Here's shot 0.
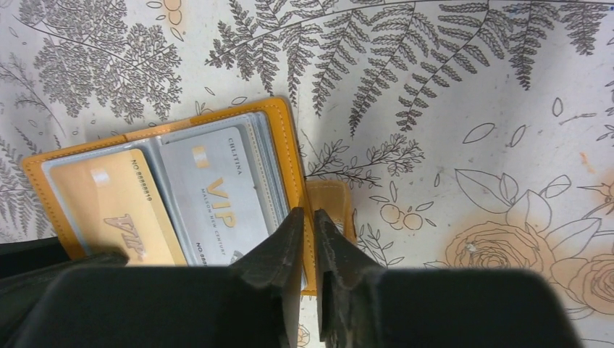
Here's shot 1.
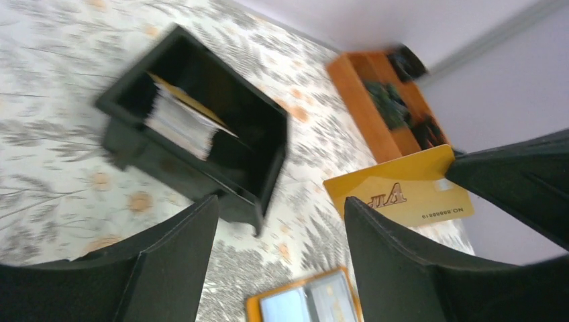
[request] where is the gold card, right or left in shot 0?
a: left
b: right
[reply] a
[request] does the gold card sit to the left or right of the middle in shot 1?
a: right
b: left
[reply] a
